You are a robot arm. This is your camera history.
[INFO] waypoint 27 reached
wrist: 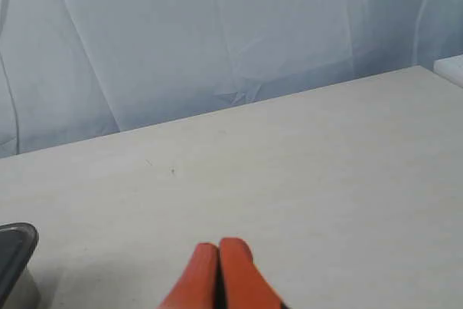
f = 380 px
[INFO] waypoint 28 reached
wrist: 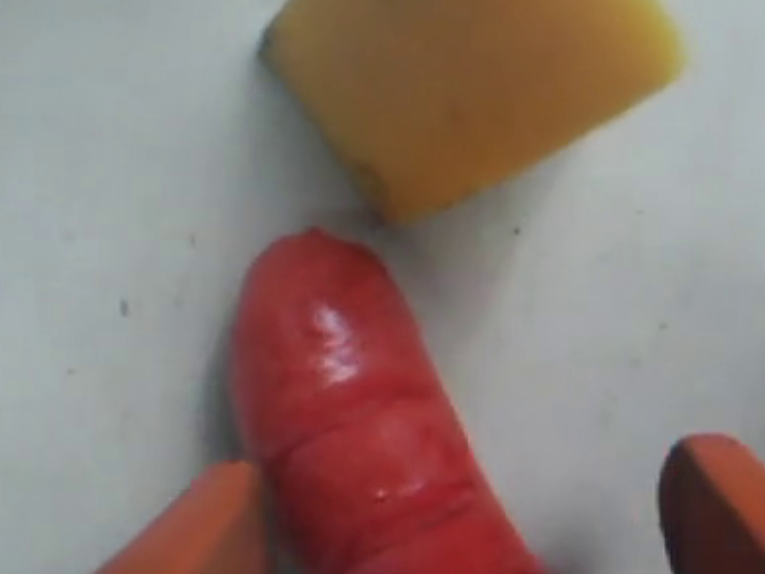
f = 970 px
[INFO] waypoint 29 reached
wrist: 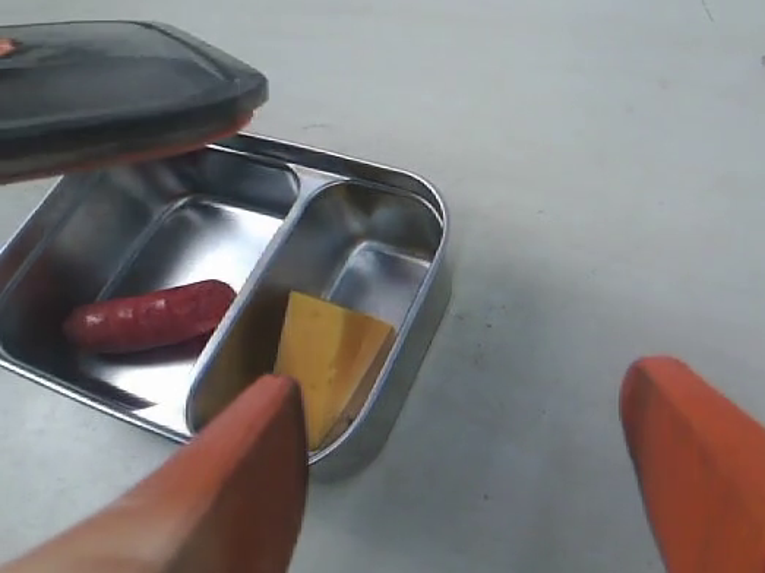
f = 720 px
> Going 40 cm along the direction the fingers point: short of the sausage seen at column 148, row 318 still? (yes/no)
no
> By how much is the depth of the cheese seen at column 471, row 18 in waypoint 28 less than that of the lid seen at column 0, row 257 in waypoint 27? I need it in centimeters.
22.3 cm
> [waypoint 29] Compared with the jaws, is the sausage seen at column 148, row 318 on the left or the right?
left
